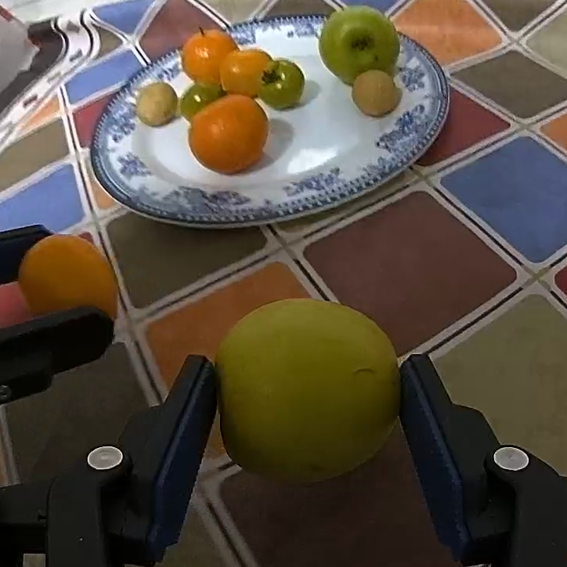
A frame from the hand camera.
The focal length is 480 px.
[request] Does the yellow-green fruit at <307, 389> fall short of being as close to the camera as the green apple?
[reply] No.
[request] Suppose a cable pulls the yellow-green fruit at <307, 389> and the green apple toward the lens at the same speed. Does the green apple arrive first?
[reply] No.
